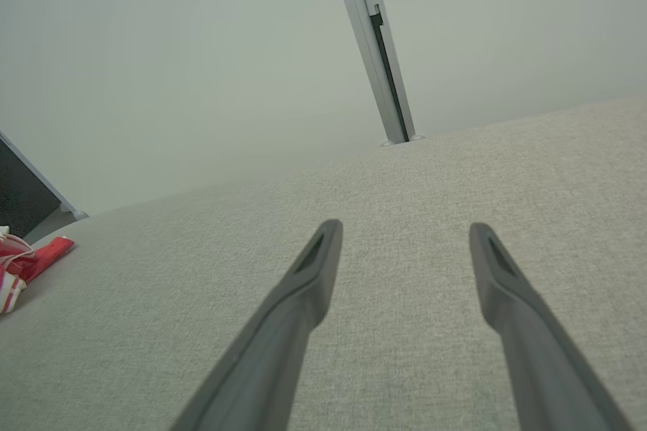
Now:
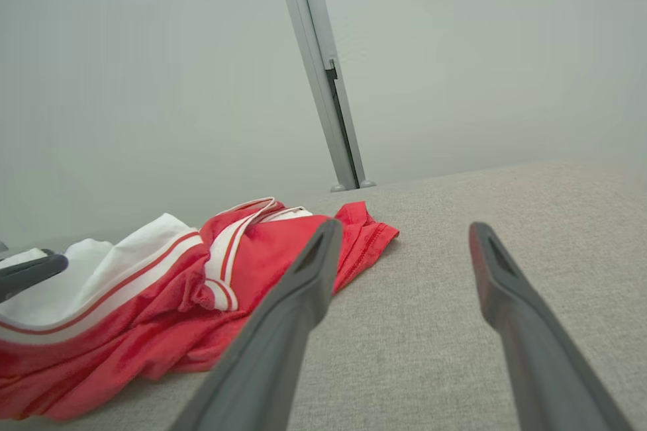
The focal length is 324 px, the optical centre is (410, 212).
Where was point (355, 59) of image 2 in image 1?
[402, 1]
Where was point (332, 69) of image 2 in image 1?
[377, 15]
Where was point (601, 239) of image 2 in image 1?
out of view
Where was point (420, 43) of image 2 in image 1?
out of view
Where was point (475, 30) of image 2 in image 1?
out of view
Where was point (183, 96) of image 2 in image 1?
[230, 59]
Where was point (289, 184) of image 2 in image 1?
[339, 143]
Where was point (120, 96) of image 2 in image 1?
[171, 63]
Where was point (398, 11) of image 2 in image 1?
out of view
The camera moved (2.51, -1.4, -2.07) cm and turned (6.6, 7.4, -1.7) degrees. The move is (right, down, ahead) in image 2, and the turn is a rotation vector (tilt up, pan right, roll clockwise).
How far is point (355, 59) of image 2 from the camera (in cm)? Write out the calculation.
Match in image 1: (402, 1)
Lens distortion: small
Corrected for the turn = (402, 1) rotated by (-6.6, -7.4, 1.7) degrees = (367, 48)
Parallax in x = 367 - 355 = 12 px
Pixels from centre = 367 - 410 = -43 px
Depth = (focal length × move right - pixels from centre × move ahead) / parallax = (324 × 2.51 - (-43) × (-2.07)) / 12 = (813.24 - 89.01) / 12 = 724.23 / 12 = 60.4 cm
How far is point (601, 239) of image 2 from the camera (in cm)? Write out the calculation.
Match in image 1: out of view, so can't triangulate
Estimated depth ≈ 27.8 cm
